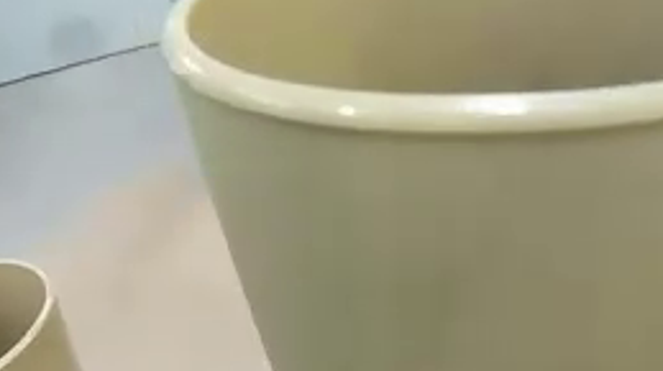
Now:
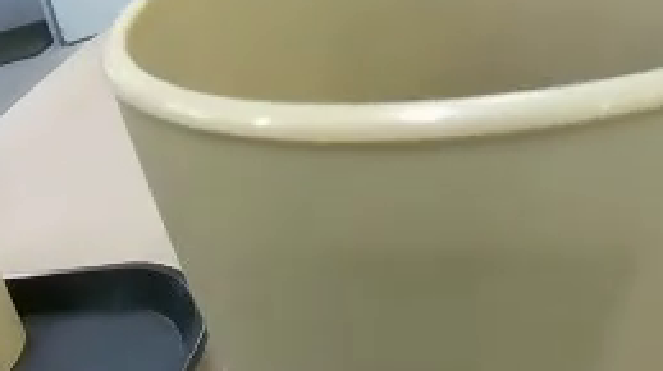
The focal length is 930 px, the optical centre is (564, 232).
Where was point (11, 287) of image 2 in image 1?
out of view
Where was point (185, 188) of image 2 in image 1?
on the gripper
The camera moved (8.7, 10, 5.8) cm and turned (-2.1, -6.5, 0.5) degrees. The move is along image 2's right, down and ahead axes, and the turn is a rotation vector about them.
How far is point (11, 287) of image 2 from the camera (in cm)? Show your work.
Match in image 1: out of view, so can't triangulate
Depth ≈ 35.4 cm
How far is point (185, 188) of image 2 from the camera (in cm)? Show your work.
Match in image 1: it moves with the camera, so can't triangulate
Depth ≈ 7.0 cm
